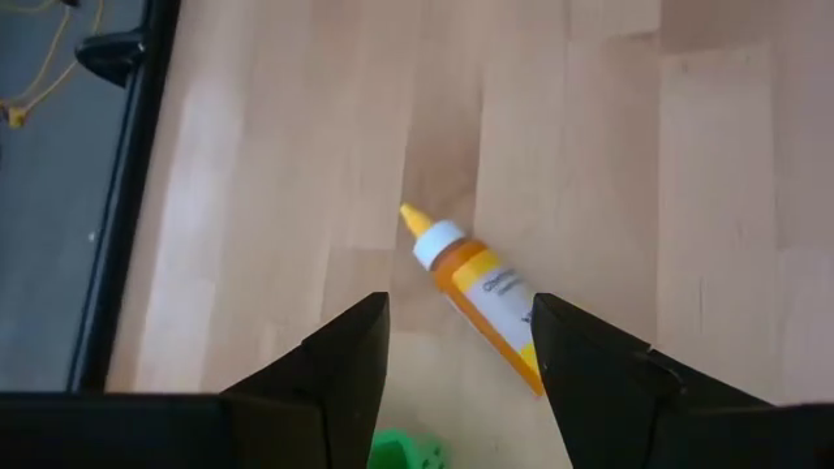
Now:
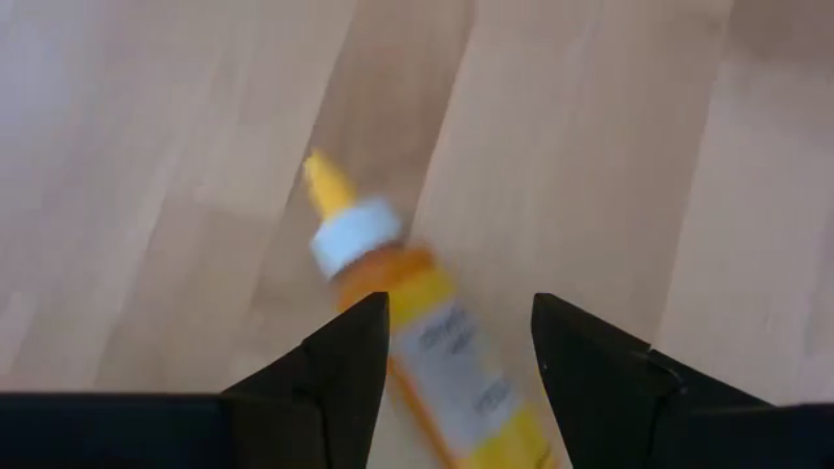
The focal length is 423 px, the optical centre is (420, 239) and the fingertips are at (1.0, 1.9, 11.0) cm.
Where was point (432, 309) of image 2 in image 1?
[487, 272]
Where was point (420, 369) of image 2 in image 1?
[483, 304]
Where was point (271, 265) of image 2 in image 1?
[396, 274]
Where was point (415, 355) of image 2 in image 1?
[481, 298]
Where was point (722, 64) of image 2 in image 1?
[662, 65]
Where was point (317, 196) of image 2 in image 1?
[410, 227]
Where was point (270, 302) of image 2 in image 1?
[399, 296]
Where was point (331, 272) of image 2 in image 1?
[428, 267]
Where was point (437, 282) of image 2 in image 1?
[489, 257]
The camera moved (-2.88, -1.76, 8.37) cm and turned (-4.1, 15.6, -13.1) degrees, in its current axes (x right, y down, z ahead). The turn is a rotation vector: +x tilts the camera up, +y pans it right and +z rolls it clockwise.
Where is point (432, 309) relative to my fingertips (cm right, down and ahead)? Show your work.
Same point in image 1: (487, 272)
Lens distortion: small
Corrected for the turn = (487, 272) rotated by (4.1, -15.6, 13.1) degrees = (366, 243)
Shift in x = 366 - 432 = -66 px
Pixels from centre = 366 - 420 = -54 px
Depth = (focal length * move right - pixels from centre * move ahead) / shift = (423 * (-2.88) - (-54) * 8.37) / (-66) = (-1218.24 - (-451.98)) / (-66) = -766.26 / (-66) = 11.6 cm
Right of the camera = (x - centre x) * depth / focal length = (432 - 420) * 11.6 / 423 = 0.3 cm
Down from the camera = (y - centre y) * depth / focal length = (309 - 239) * 11.6 / 423 = 1.9 cm
Offset = (right, down, depth) - fingertips = (0.3, 1.9, 11.6) - (1.0, 1.9, 11.0) = (-0.7, 0.0, 0.6) cm
If I closed now, would that point be between the fingertips? maybe
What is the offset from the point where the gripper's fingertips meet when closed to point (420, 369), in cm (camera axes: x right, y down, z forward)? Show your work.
Same point in image 1: (483, 304)
Lens distortion: small
Corrected for the turn = (483, 304) rotated by (4.1, -15.6, 13.1) degrees = (355, 273)
Shift in y = 273 - 369 = -96 px
Pixels from centre = 273 - 239 = 34 px
Depth = (focal length * move down - pixels from centre * move ahead) / shift = (423 * (-1.76) - 34 * 8.37) / (-96) = (-744.48 - 284.58) / (-96) = -1029.06 / (-96) = 10.7 cm
Right of the camera = (x - centre x) * depth / focal length = (420 - 420) * 10.7 / 423 = 0.0 cm
Down from the camera = (y - centre y) * depth / focal length = (369 - 239) * 10.7 / 423 = 3.3 cm
Offset = (right, down, depth) - fingertips = (0.0, 3.3, 10.7) - (1.0, 1.9, 11.0) = (-1.0, 1.4, -0.3) cm
If I closed now, would that point be between the fingertips? maybe
